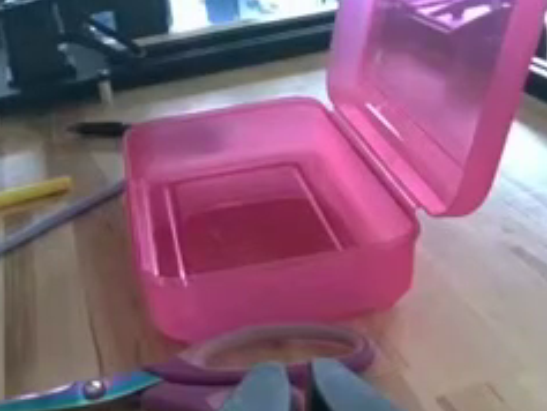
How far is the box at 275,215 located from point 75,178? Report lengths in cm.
16.8
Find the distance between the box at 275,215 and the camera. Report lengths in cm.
46.2
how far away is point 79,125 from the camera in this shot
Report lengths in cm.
62.4
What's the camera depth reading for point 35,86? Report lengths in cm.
68.6
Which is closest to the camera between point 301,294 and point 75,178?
point 301,294
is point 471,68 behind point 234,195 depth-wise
No.
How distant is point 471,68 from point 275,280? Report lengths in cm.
13.2
